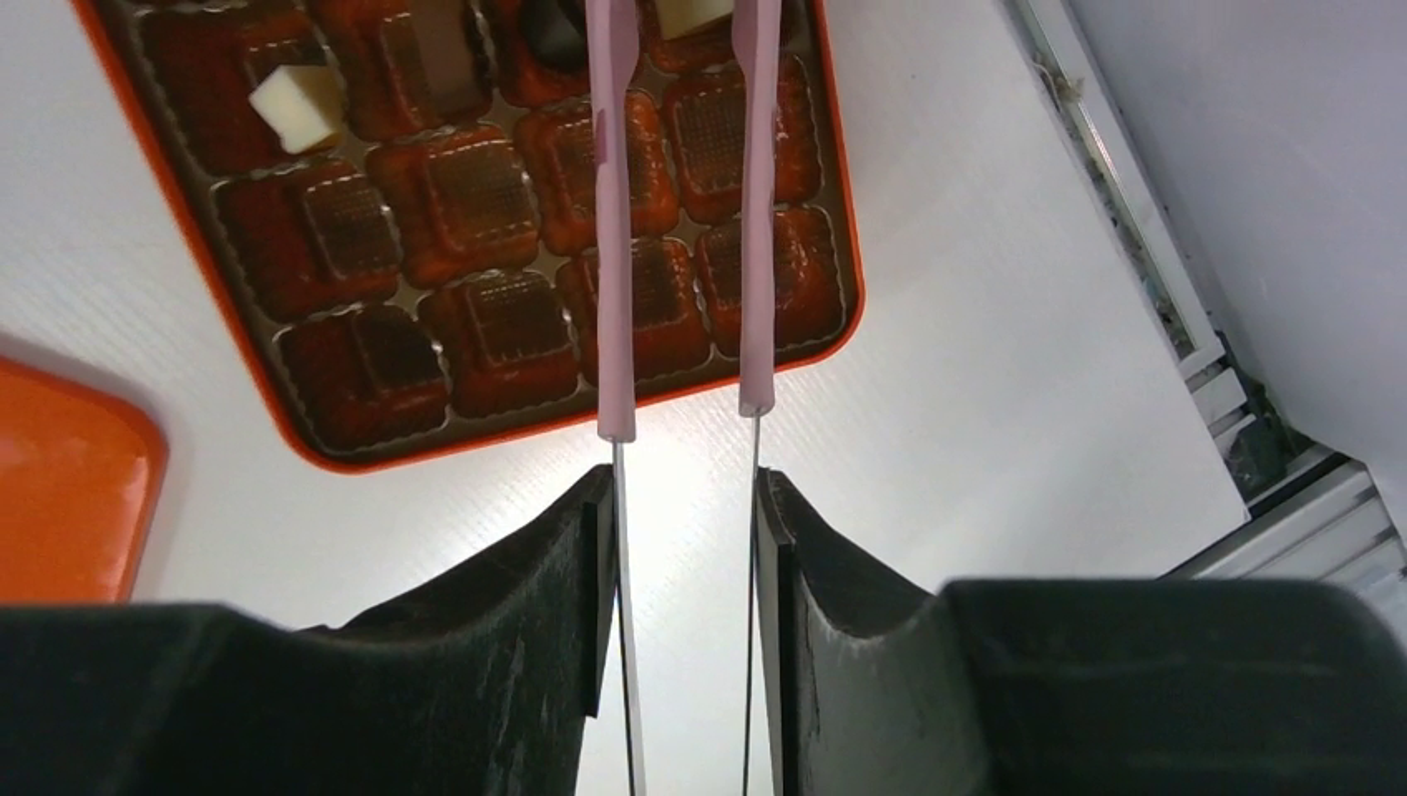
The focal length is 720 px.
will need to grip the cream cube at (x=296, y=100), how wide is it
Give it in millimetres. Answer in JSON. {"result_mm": 23}
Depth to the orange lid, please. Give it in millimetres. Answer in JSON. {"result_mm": 263}
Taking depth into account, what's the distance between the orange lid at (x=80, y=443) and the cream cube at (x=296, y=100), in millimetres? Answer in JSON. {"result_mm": 168}
